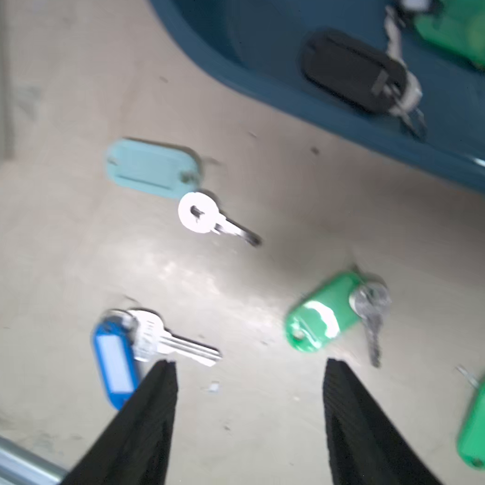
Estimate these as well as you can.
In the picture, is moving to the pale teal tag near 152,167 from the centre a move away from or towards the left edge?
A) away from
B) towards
B
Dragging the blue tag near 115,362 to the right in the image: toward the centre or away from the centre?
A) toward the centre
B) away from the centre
A
